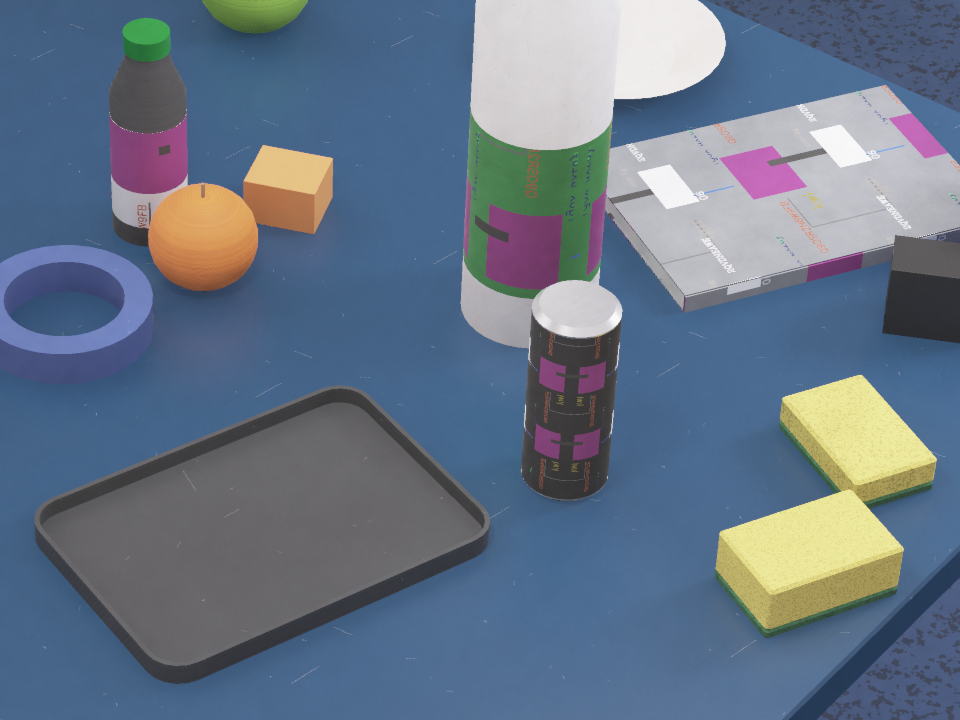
the spot at pixel column 752, row 153 distance to camera ... 237 cm
the book located at column 782, row 196 camera depth ... 233 cm
distance camera to the sponge located at column 857, row 442 ... 212 cm
